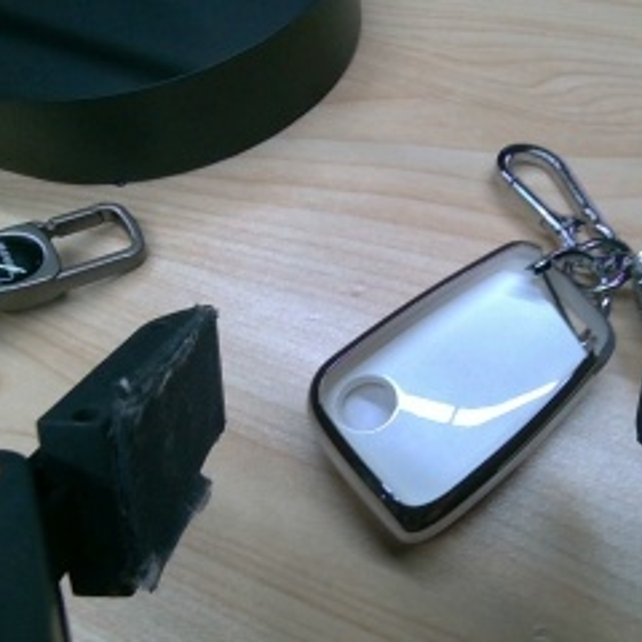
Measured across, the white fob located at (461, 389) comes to 1.6 inches.
